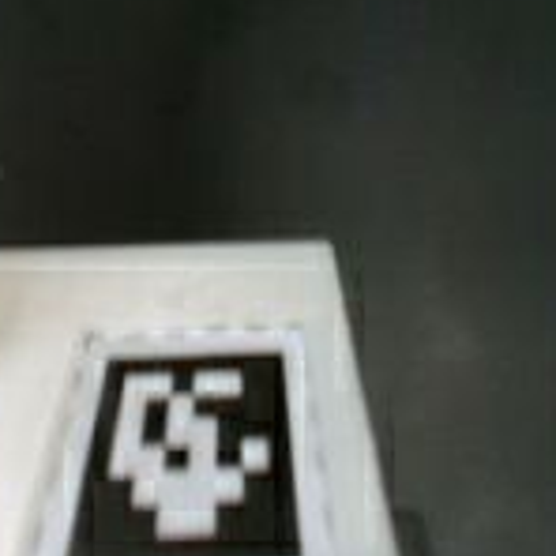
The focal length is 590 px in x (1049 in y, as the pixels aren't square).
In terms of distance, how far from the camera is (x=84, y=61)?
12.6 cm

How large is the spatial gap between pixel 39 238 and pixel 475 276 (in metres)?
0.10

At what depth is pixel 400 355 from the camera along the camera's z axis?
147 millimetres

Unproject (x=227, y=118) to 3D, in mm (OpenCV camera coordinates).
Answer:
(-11, -20, 131)

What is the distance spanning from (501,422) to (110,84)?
0.346ft

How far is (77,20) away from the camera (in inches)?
4.88

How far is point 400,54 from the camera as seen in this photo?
0.13 metres

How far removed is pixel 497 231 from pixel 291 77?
5.3 cm

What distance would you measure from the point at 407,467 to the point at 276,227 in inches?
1.99

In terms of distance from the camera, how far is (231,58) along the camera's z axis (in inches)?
5.03

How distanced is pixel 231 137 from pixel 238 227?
0.01 m

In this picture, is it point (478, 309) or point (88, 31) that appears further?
point (478, 309)

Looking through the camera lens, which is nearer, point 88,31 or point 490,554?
point 88,31

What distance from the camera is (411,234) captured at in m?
0.14

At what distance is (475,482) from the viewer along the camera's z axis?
0.514ft

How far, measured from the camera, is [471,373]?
0.489 feet

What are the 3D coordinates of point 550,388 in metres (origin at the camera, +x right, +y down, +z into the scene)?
(0.067, 0.015, 0.151)

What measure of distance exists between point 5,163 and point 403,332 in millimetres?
95

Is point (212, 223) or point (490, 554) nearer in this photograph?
point (212, 223)

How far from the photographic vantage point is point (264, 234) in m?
0.14

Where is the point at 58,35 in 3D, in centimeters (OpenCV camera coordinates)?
(-4.7, -2.9, 12.4)
